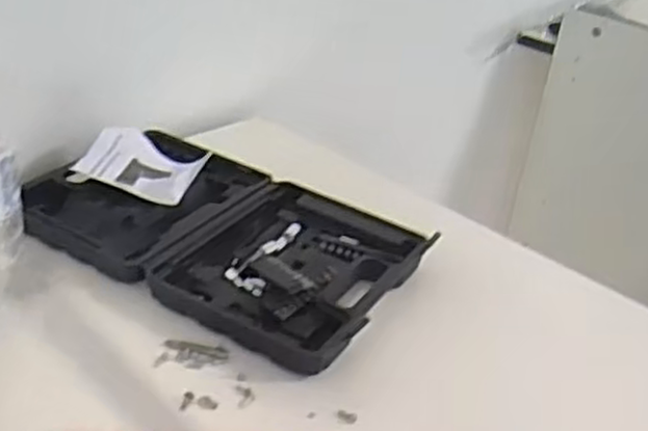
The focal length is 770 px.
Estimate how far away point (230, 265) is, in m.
0.680
